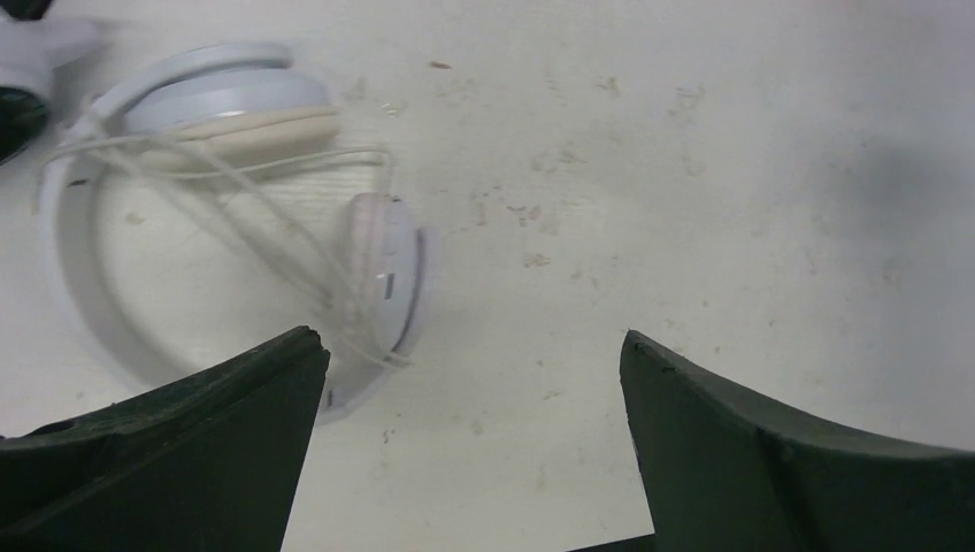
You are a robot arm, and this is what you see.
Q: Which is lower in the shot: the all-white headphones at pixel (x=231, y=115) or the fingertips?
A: The fingertips
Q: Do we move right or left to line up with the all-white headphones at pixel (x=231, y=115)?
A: left
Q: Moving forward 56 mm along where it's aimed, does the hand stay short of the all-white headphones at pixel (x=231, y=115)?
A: Yes
